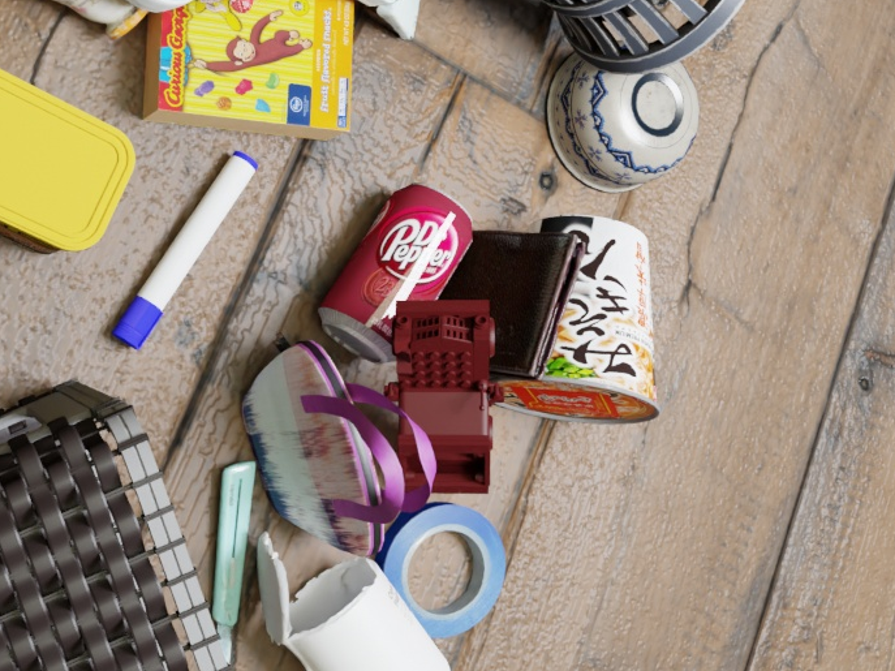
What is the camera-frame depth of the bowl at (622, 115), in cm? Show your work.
Edges: (546, 121), (699, 121)
Actual size across the view ≈ 11.3 cm
Apparent size = 699 - 546 = 153 px
Focal length ≈ 1200 px
Depth = focal length × actual size / apparent size = 1200 × 11.3 / 153 = 88.6 cm
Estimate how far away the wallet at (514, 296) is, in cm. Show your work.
Edges: (512, 231), (512, 378)
Actual size across the view ≈ 9.8 cm
Apparent size = 378 - 231 = 147 px
Depth = focal length × actual size / apparent size = 1200 × 9.8 / 147 = 80.0 cm
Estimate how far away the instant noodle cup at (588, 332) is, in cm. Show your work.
Edges: (579, 216), (579, 420)
Actual size across the view ≈ 14.2 cm
Apparent size = 420 - 216 = 204 px
Depth = focal length × actual size / apparent size = 1200 × 14.2 / 204 = 83.5 cm
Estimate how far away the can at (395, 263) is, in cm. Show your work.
Edges: (446, 195), (346, 349)
Actual size across the view ≈ 12.2 cm
Apparent size = √((446 - 346)² + (349 - 195)²) = 184 px
Depth = focal length × actual size / apparent size = 1200 × 12.2 / 184 = 79.6 cm
